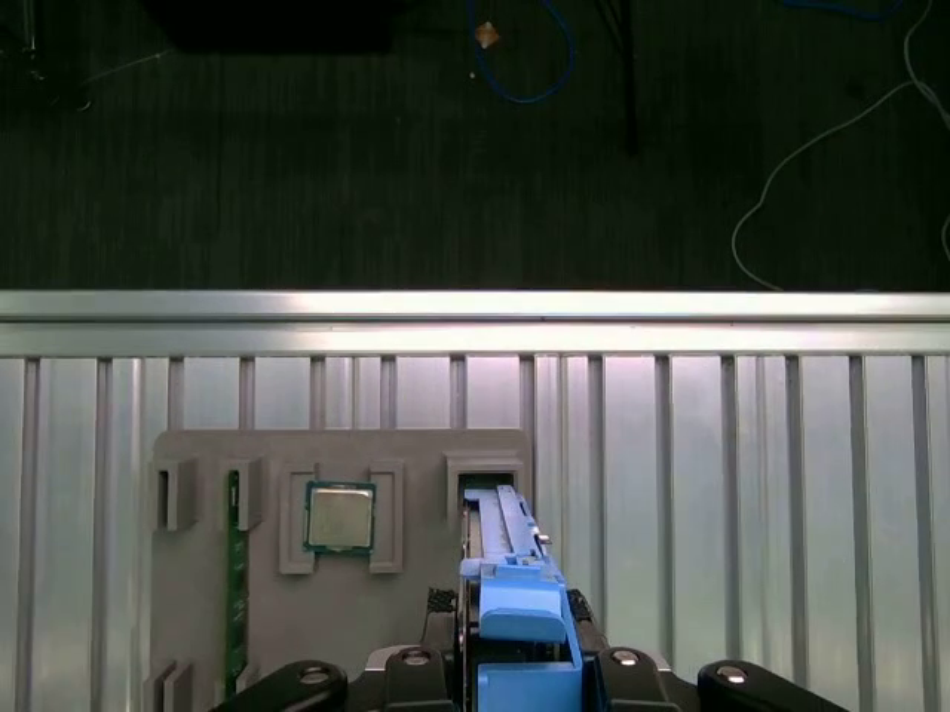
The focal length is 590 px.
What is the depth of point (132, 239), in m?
1.121
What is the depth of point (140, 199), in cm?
112.4
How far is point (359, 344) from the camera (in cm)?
33.3
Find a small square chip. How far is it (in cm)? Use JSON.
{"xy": [342, 508], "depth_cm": 31.0}
